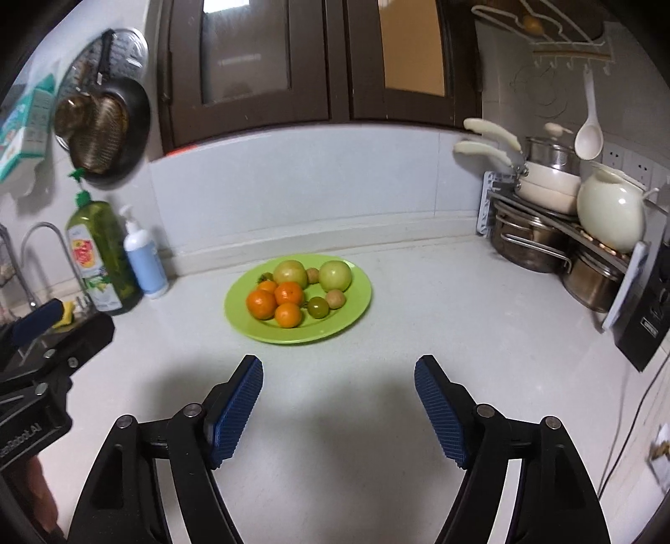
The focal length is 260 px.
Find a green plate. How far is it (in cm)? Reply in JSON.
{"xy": [313, 329], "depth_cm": 31.5}
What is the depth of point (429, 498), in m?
0.150
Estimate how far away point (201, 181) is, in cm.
40.7
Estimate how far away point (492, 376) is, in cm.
24.9
